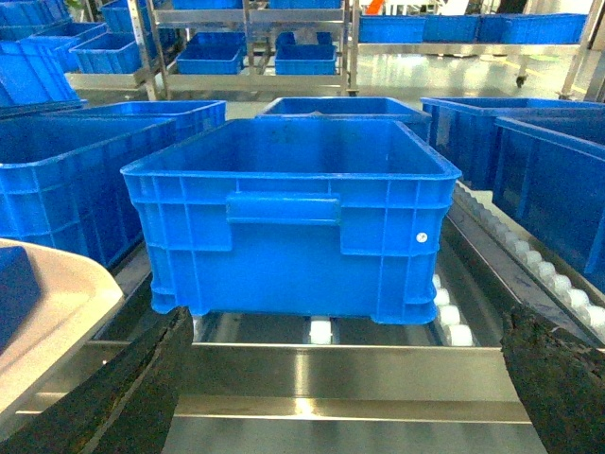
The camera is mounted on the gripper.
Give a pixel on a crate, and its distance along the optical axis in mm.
(292, 218), 340 mm
